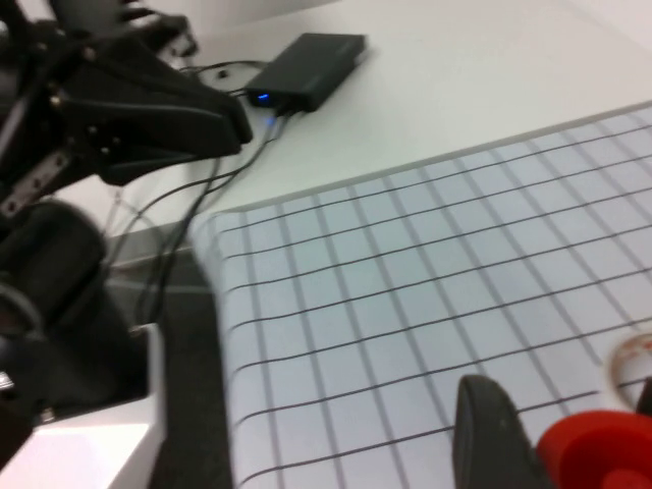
Pick the nearer of the point at (326, 59) and the point at (112, 411). -> The point at (112, 411) is nearer the lens.
What is the range offset of the point at (486, 28) behind the point at (139, 366)? -> The point at (486, 28) is 15.8 inches farther back.
How far does the point at (612, 33) lie from the point of view of this shot? -> The depth is 33.3 inches.
the camera and the point at (528, 120) less than 60 inches apart? Reply YES or NO. -> YES
How far is the point at (611, 128) from me, looking through this camera? -> The camera is 25.4 inches from the point at (611, 128).
Tell me how far it is between the point at (486, 28) and the point at (612, 33). -> roughly 7.0 inches
